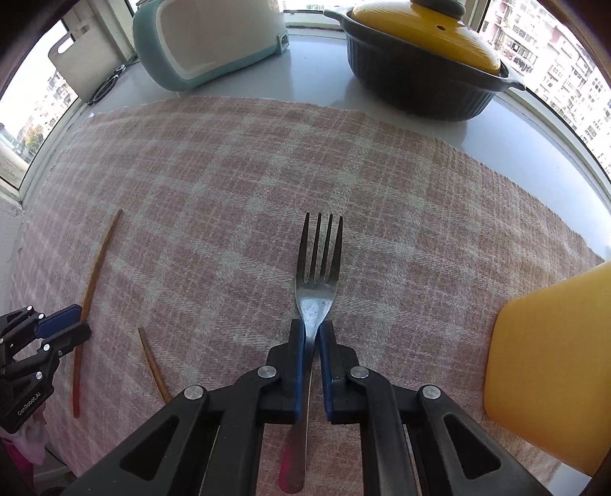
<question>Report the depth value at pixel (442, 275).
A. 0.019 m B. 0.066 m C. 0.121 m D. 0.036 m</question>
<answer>C</answer>
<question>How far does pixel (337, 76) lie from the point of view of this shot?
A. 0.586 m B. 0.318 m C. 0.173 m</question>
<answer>C</answer>
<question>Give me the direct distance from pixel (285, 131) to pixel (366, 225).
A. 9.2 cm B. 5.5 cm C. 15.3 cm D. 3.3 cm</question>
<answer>A</answer>
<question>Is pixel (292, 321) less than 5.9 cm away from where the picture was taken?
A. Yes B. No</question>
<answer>B</answer>
